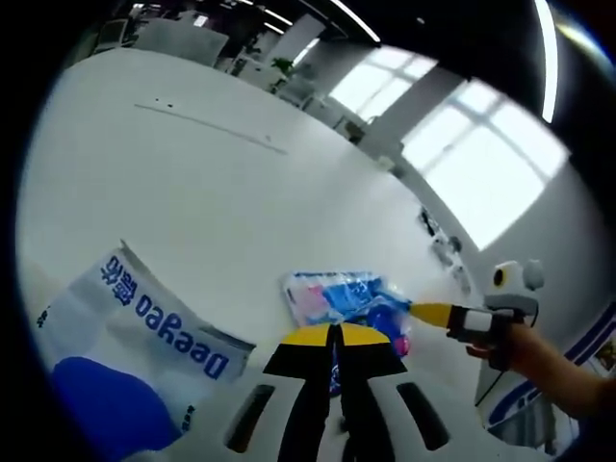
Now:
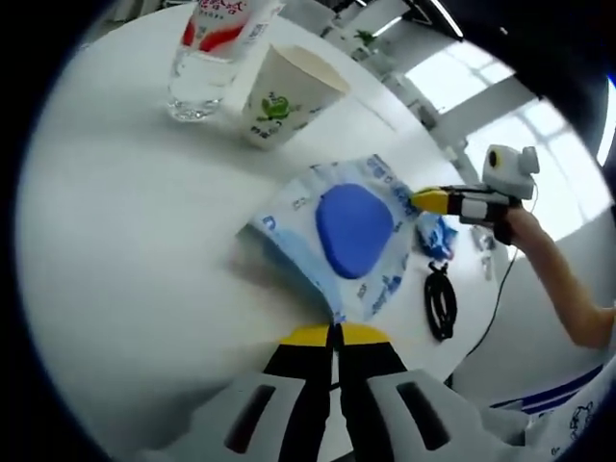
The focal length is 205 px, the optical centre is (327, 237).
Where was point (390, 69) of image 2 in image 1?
[311, 91]
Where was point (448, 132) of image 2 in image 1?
[379, 138]
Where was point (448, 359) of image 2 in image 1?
out of view
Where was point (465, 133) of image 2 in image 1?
[398, 136]
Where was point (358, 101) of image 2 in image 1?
[210, 127]
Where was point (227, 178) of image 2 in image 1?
out of view
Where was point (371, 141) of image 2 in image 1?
[195, 191]
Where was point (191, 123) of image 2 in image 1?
out of view
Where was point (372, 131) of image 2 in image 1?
[212, 169]
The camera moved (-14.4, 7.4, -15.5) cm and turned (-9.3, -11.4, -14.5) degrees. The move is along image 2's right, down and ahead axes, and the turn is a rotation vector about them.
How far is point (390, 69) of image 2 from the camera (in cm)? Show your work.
Same point in image 1: (311, 91)
Lens distortion: too large to triangulate
Depth ~ 213.7 cm
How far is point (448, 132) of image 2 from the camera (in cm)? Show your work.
Same point in image 1: (379, 138)
Lens distortion: too large to triangulate
Depth ~ 117.4 cm
